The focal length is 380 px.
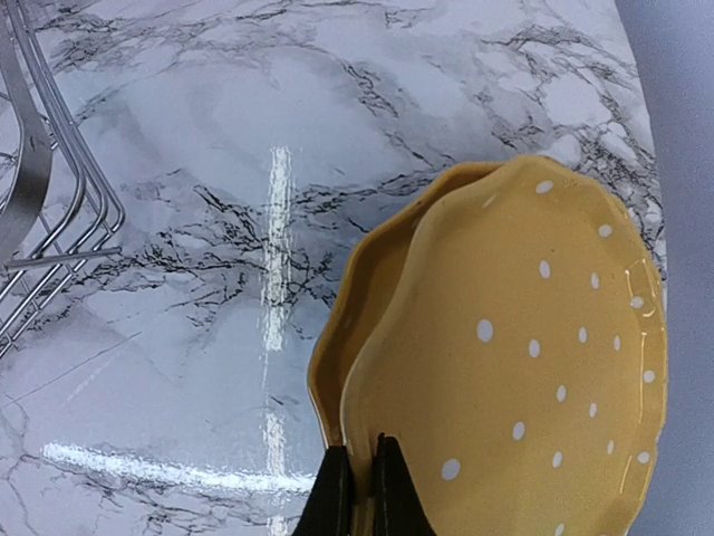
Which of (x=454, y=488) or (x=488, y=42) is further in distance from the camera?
(x=488, y=42)

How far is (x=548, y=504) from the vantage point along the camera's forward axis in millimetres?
131

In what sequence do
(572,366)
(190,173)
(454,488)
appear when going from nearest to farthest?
(454,488) < (572,366) < (190,173)

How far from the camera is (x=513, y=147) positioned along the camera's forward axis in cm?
19.8

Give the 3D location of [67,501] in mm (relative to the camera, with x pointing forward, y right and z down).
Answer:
(166, -177, 149)

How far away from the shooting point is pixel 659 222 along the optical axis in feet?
0.673

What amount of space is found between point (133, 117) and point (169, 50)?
0.152ft

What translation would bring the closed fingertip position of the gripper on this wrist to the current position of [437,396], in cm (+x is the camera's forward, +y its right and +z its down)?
(1.8, 2.6, -1.1)

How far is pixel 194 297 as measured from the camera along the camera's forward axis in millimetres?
181

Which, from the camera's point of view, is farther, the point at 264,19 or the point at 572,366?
the point at 264,19

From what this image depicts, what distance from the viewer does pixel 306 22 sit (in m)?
0.193

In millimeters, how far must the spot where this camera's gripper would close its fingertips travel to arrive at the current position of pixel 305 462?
103

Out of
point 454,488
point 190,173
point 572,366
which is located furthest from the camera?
point 190,173

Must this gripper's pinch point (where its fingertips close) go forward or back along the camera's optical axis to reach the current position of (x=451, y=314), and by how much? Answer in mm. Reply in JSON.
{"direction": "forward", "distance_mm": 23}

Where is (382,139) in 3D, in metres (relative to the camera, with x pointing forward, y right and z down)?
(0.192, 0.018, -0.065)

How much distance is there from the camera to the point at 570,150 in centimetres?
20.1

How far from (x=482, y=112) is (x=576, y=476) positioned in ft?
0.644

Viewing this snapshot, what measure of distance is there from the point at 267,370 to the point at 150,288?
0.073 metres

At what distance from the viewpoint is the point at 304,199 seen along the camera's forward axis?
0.615 ft

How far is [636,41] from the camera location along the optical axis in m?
0.216

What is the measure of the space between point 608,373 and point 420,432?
117mm

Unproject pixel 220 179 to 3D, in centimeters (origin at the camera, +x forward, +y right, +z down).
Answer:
(18.5, -6.5, -4.4)

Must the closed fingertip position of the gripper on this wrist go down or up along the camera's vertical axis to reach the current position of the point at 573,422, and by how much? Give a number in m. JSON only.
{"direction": "down", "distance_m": 0.018}

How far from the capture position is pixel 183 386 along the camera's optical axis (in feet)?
0.584

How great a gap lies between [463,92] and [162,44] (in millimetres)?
181

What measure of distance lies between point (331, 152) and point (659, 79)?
10.96 inches

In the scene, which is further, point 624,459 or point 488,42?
point 488,42
